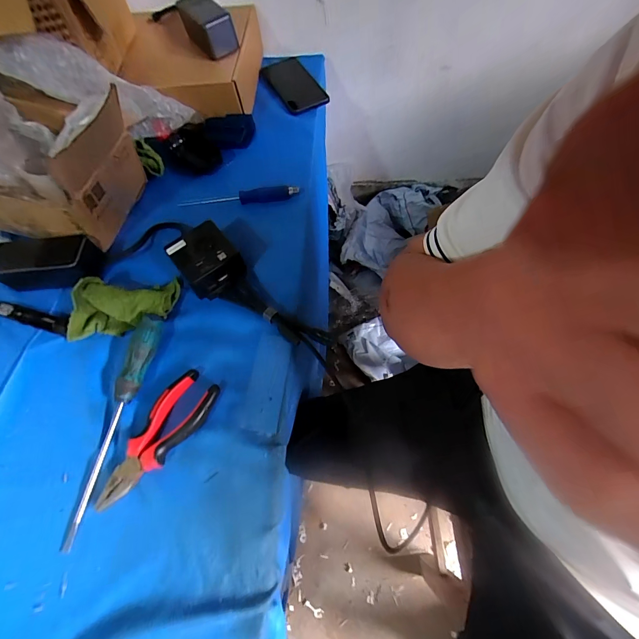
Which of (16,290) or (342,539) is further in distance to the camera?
(342,539)

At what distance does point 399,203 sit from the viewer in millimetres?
951

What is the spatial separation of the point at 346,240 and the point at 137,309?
0.701 m

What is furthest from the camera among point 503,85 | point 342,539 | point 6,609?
point 342,539

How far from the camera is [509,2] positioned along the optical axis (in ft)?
1.999

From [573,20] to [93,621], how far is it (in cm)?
115.2

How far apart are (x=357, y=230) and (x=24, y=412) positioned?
0.853 metres

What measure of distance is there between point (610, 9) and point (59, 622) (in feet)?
3.976

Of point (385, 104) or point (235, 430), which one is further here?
point (385, 104)

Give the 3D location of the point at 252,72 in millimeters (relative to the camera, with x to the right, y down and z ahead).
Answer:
(-135, -497, 664)

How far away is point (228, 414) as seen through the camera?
375mm

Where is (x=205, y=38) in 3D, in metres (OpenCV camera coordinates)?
(-0.187, -0.461, 0.542)

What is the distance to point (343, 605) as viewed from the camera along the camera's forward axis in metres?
0.789

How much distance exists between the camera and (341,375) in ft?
3.282

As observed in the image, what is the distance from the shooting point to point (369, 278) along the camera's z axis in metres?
0.992

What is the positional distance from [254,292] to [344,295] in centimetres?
60.2

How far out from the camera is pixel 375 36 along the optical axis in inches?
24.31

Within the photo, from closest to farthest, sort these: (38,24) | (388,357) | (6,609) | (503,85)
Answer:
(6,609) → (38,24) → (503,85) → (388,357)

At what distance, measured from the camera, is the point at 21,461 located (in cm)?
36.4

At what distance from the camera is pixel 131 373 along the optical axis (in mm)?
377

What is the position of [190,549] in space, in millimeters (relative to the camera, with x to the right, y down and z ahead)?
(-124, 220, 316)

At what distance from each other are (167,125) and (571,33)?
2.631ft

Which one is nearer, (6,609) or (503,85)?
(6,609)
